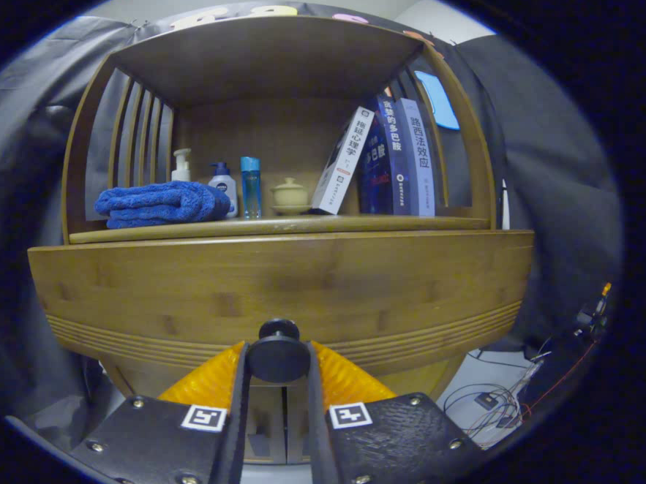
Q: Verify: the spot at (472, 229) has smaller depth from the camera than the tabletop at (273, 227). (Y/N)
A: N
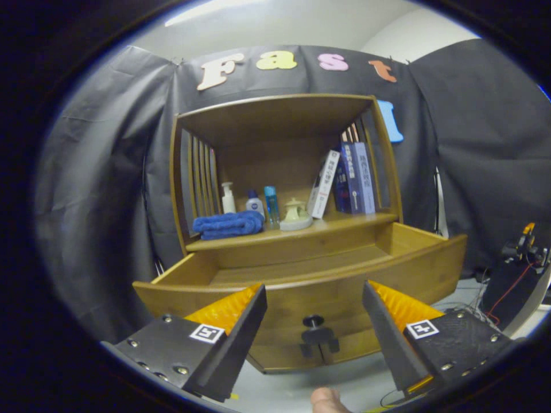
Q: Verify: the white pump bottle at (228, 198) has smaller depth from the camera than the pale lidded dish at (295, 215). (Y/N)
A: N
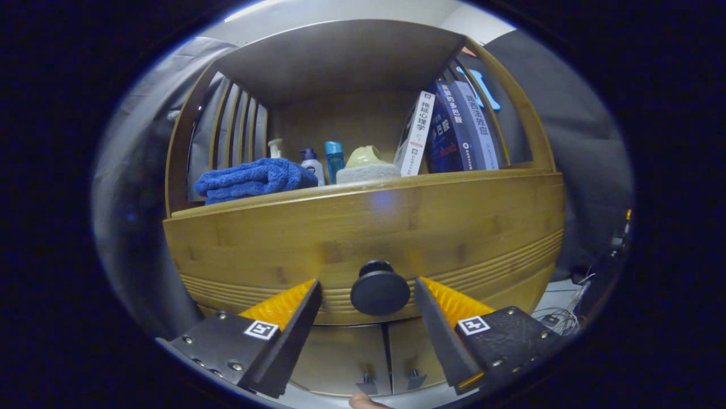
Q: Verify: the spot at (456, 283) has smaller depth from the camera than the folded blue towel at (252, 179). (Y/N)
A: Y
